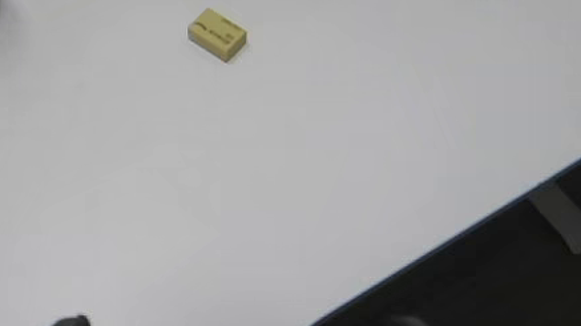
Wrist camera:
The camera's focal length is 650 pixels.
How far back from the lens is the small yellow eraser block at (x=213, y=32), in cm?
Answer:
40.1
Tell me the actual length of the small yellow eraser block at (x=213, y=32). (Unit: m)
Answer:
0.034
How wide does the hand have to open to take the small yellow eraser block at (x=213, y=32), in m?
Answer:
0.023
